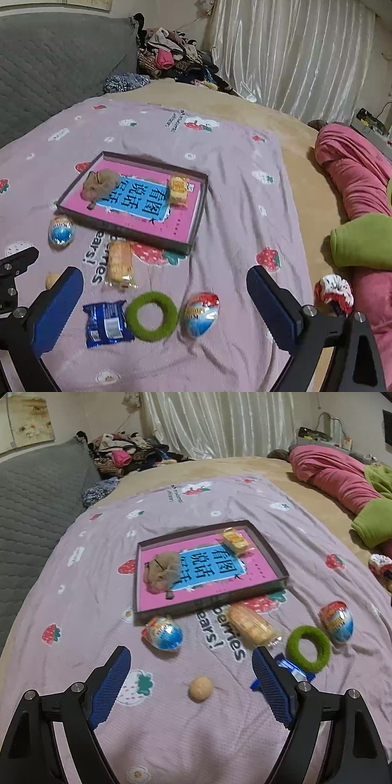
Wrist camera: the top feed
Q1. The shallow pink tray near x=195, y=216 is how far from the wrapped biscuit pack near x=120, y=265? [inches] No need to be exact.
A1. I'd say 8 in.

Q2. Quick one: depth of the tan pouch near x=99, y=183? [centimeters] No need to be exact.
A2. The camera is 46 cm from the tan pouch near x=99, y=183.

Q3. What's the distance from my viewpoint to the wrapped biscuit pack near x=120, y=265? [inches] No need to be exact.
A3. It's about 13 in away.

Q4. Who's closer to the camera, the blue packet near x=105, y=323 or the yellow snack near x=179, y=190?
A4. The blue packet is closer.

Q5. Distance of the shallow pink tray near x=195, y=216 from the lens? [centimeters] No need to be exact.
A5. It's roughly 45 cm from the lens.

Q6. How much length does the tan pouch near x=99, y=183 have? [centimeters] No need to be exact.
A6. Around 10 cm long.

